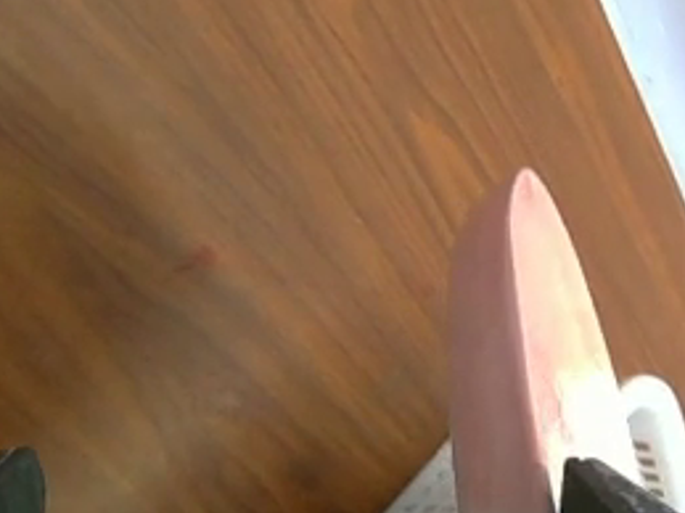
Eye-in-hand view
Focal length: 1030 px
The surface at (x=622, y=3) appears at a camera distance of 61 centimetres.
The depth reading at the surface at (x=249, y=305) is 43 centimetres.
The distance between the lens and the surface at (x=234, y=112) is 42 centimetres.
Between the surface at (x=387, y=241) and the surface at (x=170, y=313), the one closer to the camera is the surface at (x=170, y=313).
